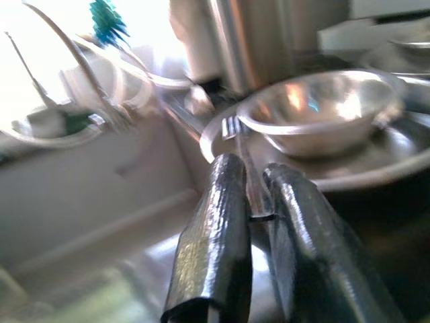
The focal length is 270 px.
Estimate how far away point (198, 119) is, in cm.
40.6
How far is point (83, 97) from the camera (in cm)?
55.7
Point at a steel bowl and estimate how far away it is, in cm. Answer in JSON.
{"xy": [322, 111], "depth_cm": 24.4}
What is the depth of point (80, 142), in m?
0.538
